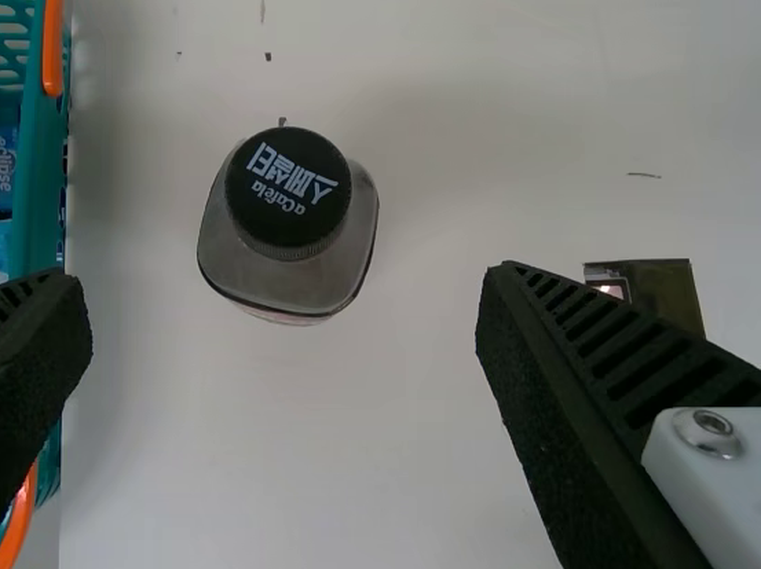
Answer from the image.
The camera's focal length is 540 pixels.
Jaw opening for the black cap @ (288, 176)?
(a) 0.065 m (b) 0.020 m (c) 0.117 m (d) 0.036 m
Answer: (d)
